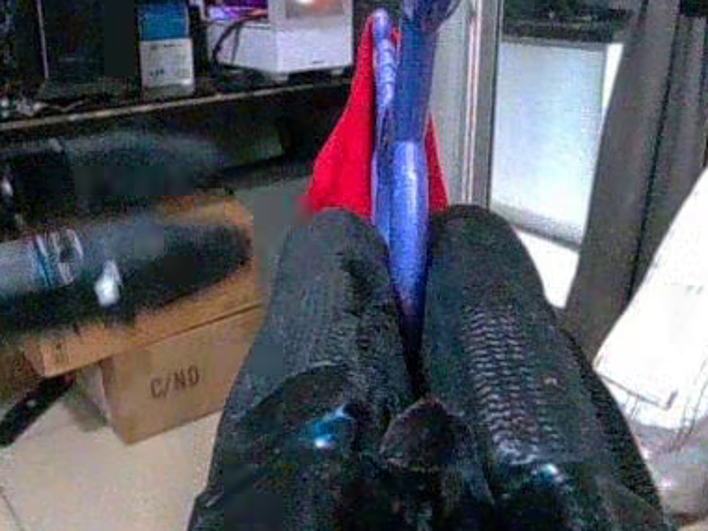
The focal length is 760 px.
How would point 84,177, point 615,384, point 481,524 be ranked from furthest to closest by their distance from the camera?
1. point 615,384
2. point 84,177
3. point 481,524

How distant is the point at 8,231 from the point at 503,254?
183mm

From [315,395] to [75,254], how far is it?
6.43 inches

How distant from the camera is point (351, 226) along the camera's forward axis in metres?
0.085

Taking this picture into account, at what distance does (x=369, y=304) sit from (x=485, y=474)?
20 millimetres

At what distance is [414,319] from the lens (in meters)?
0.081

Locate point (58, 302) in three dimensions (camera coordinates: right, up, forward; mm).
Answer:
(-82, -10, 210)

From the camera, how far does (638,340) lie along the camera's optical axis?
21.66 inches

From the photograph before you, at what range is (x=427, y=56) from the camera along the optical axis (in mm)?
74

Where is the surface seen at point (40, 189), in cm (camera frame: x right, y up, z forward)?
(-10.0, 2.4, 23.6)

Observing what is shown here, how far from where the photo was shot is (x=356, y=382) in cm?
6.5

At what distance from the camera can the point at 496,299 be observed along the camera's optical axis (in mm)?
73

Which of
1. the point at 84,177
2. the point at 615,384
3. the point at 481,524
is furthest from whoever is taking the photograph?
the point at 615,384

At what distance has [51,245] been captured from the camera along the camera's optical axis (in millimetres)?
209

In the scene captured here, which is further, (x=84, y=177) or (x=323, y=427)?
(x=84, y=177)

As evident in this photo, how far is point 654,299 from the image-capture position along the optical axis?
1.786 ft

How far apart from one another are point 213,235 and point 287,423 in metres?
0.168

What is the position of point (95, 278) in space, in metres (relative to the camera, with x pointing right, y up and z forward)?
(-0.072, -0.003, 0.209)

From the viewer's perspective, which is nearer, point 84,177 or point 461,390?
point 461,390

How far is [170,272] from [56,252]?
0.104 feet

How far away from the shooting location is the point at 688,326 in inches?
20.66

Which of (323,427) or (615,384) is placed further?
(615,384)
